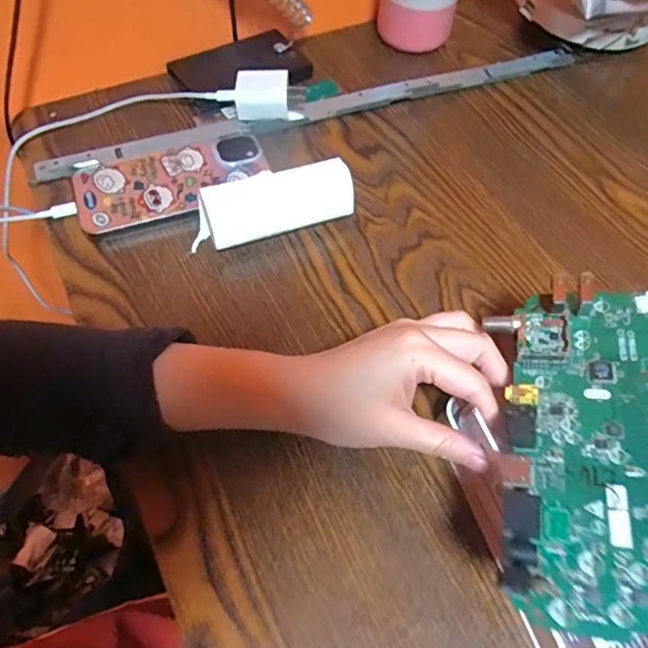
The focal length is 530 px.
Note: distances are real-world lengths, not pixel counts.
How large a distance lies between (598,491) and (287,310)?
0.206m

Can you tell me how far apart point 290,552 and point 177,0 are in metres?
0.473

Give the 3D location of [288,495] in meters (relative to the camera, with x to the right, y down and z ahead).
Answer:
(-0.019, 0.093, 0.287)

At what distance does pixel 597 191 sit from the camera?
41.7 cm

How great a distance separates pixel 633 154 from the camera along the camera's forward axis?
17.49 inches

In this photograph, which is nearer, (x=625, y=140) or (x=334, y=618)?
(x=334, y=618)

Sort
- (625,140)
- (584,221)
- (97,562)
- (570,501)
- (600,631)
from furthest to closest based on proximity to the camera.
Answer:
(97,562) → (625,140) → (584,221) → (570,501) → (600,631)

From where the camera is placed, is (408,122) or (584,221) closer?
(584,221)

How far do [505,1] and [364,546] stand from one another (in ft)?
1.866

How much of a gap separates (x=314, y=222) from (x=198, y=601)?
249mm

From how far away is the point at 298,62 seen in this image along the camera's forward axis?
47.6cm

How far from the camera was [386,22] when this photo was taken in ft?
1.604

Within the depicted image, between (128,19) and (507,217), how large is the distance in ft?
1.206

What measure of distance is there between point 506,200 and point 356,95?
0.161 metres

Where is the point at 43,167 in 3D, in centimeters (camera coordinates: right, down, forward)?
(-21.5, -12.0, 40.5)

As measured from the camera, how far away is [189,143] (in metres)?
0.415

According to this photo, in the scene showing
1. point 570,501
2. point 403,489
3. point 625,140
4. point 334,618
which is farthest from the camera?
point 625,140

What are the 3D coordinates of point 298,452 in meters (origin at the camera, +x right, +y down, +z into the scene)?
(-0.014, 0.073, 0.299)

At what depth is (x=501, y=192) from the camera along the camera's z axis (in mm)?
414

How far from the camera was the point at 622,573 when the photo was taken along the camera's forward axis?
20.6 centimetres

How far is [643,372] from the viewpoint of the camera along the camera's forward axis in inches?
9.80

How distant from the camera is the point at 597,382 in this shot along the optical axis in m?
0.253
